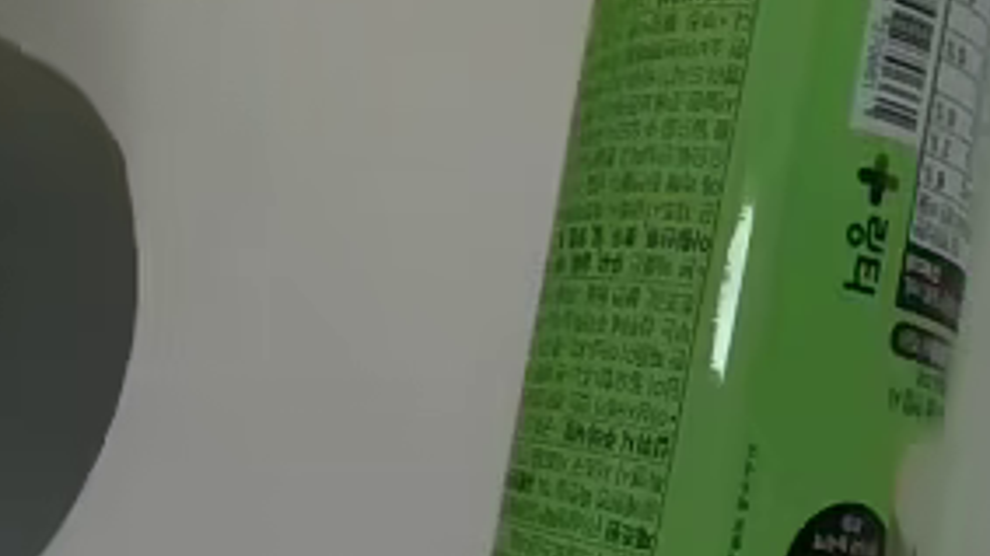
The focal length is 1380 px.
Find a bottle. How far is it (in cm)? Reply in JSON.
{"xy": [753, 396], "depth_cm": 18.1}
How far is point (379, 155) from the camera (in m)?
0.302
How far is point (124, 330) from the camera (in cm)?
33.2
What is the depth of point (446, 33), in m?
0.296
